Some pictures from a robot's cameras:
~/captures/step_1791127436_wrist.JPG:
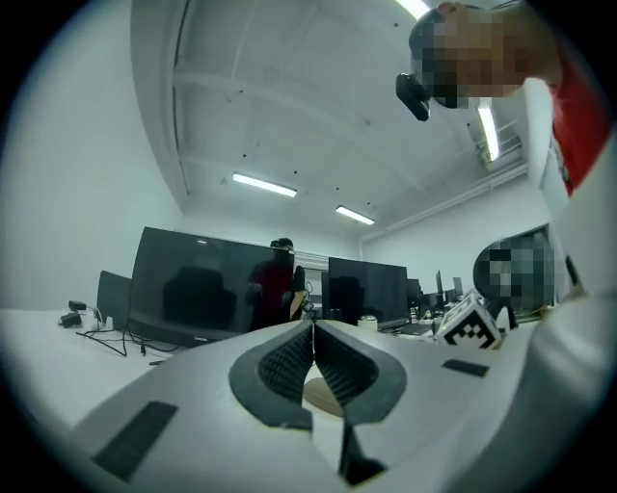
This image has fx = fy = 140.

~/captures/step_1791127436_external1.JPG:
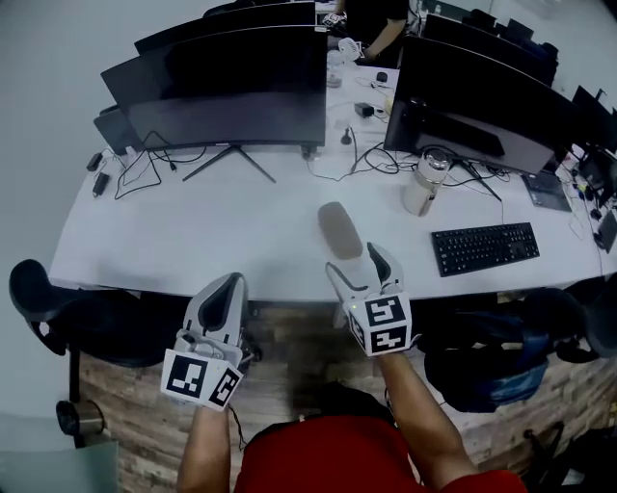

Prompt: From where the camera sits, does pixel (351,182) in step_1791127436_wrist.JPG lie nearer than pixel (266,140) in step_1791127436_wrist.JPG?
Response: No.

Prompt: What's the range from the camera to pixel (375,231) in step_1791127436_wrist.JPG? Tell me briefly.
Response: Depth: 12.7 feet.

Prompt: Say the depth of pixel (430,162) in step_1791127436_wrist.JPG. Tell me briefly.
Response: Somewhere near 6.6 feet.

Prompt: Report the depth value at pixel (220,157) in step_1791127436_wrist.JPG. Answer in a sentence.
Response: Pixel (220,157) in step_1791127436_wrist.JPG sits about 7.3 feet away.

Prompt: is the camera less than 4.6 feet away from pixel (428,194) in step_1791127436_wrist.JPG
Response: No.

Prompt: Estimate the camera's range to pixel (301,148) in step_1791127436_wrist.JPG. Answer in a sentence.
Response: It's 7.1 feet away.

